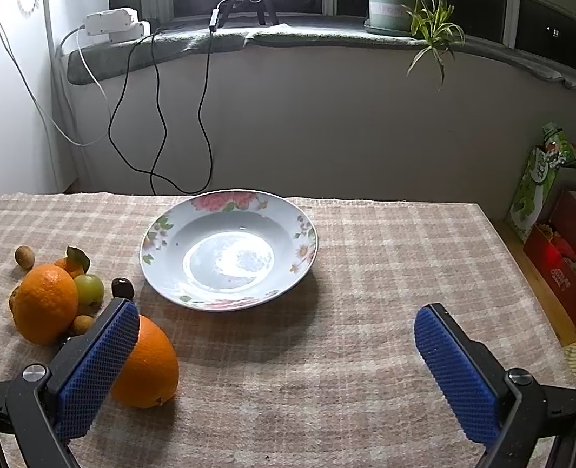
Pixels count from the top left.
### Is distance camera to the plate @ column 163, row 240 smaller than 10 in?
no

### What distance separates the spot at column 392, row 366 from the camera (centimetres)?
25.1 cm

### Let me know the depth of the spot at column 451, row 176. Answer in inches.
29.0 in

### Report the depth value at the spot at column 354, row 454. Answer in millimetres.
194 mm

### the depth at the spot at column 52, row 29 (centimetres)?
49.9 cm

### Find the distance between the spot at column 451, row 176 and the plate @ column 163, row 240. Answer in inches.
26.9 in

